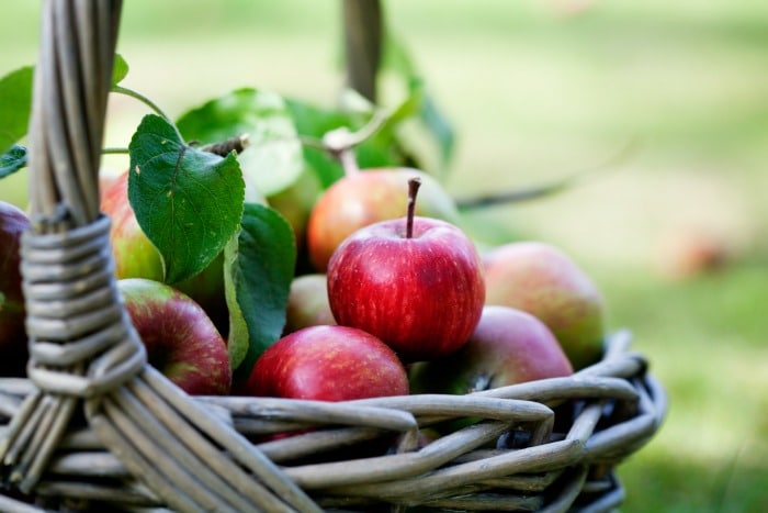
From this vantage point, how far off is the apple stem near (411, 205)? Use a full sentence. In camera coordinates, the apple stem near (411, 205) has a depth of 587 millimeters.
how far away is pixel (158, 301) from the camera in this shot
Use a full sentence. The depth at pixel (158, 301) is 525 millimeters.
How far does the green leaf near (257, 285) lie from the point of view of this shot? Use a full sentence. Along the camera's viewing axis, the green leaf near (257, 285) is 603 millimeters out.
I'd like the distance from the camera to the leaf stem near (148, 104). Use a full sentence. Measured from the camera, the leaf stem near (148, 104) is 584 millimeters away.
Estimate the distance between the camera and pixel (244, 423). Use a full sentence. The z-distance from the camera to pixel (244, 423) is 471 millimeters.
Depth estimate for pixel (37, 261), please. Use a full sentence. The depth at pixel (37, 261) is 447 millimeters.
